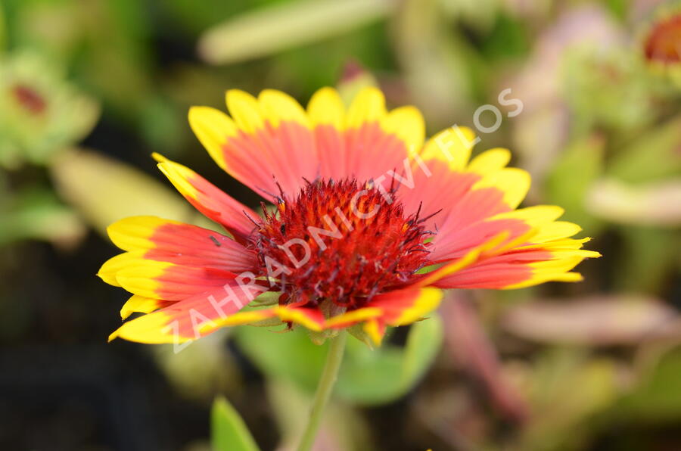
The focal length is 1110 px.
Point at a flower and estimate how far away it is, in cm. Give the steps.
Pixel: (333, 224)
Edge pixels: (117, 243), (560, 209)
Span in the image = √((560 − 117)² + (243 − 209)²) = 444 px
Real span ≈ 6.5 cm
Distance = focal length × real span / span in the image = 1110 × 6.5 / 444 = 16.2 cm
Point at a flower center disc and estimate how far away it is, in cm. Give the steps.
Pixel: (339, 243)
Edge pixels: (251, 246), (430, 234)
Span in the image = √((430 − 251)² + (246 − 234)²) = 179 px
Real span ≈ 2.6 cm
Distance = focal length × real span / span in the image = 1110 × 2.6 / 179 = 16.1 cm
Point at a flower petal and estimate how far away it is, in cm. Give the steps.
Pixel: (179, 244)
Edge pixels: (107, 230), (255, 260)
Span in the image = √((255 − 107)² + (260 − 230)²) = 151 px
Real span ≈ 2.2 cm
Distance = focal length × real span / span in the image = 1110 × 2.2 / 151 = 16.2 cm
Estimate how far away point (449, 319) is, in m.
0.24
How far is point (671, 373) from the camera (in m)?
0.24
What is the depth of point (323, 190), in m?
0.17
